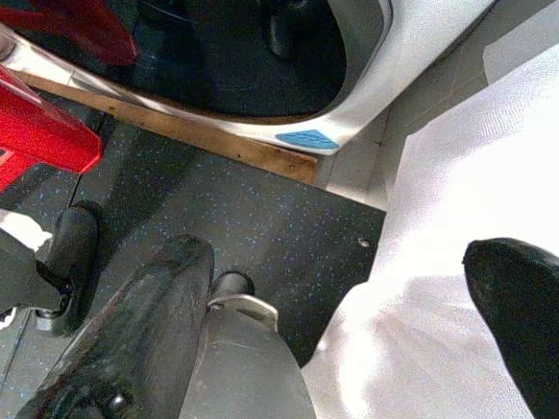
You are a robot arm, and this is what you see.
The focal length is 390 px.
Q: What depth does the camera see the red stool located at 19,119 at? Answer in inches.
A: 18.2 inches
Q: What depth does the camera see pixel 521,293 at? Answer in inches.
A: 3.1 inches
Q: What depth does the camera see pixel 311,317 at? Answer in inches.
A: 24.3 inches
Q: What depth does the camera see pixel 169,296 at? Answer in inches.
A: 2.7 inches
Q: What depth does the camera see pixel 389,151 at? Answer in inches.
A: 29.6 inches
